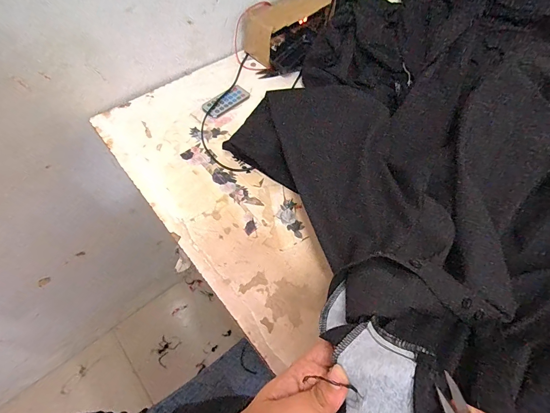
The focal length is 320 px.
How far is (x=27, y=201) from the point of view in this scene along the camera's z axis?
577 mm

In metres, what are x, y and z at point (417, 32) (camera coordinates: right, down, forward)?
(0.272, -0.333, 0.610)

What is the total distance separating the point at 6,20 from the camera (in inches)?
14.66

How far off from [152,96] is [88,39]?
127mm

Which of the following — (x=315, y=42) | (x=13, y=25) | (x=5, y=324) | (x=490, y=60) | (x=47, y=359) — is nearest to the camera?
(x=13, y=25)

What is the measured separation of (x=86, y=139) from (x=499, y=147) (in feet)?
2.13

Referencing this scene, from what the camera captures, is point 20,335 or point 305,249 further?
point 20,335

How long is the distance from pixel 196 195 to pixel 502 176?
1.368 ft

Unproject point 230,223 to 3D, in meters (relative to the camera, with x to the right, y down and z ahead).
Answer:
(-0.062, 0.024, 0.447)

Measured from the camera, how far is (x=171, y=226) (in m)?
0.45

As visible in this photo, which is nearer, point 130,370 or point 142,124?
point 142,124

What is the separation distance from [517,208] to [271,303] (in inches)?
12.89

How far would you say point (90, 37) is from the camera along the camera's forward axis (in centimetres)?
46.6

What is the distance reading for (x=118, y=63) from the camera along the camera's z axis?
51.7cm

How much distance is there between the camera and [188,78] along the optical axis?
1.942 feet

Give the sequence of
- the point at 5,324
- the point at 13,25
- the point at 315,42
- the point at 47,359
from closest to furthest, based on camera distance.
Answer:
the point at 13,25, the point at 315,42, the point at 5,324, the point at 47,359

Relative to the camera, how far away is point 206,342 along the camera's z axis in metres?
1.08

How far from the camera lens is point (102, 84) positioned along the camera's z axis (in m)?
0.52

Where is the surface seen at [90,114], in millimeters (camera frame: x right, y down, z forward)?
(-308, -152, 531)

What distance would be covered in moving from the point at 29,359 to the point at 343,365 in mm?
1050

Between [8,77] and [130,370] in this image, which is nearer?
[8,77]

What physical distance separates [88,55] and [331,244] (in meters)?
0.45

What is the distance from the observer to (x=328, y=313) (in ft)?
0.87
